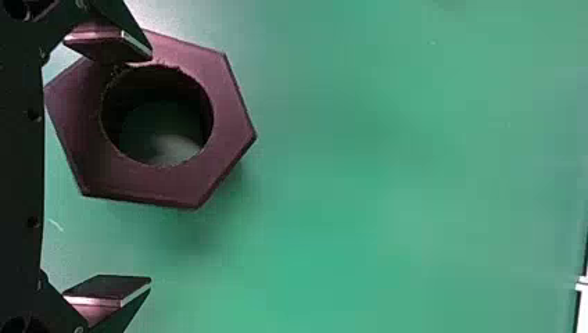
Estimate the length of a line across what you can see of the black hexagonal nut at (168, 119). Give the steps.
True size: about 8.5 cm
Endpoints: (68, 161), (239, 91)
Size in pixels = sqrt((239 - 68)^2 + (161 - 91)^2) = 185 px
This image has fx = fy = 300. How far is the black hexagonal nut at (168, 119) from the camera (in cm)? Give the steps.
Distance from the camera = focal length * true size / size in pixels = 300 * 8.5 / 185 = 13.8 cm
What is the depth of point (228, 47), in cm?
22.0
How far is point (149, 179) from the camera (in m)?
0.14
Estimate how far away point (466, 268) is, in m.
0.28
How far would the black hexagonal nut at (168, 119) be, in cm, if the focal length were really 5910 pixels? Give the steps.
Distance from the camera = focal length * true size / size in pixels = 5910 * 8.5 / 185 = 271.5 cm
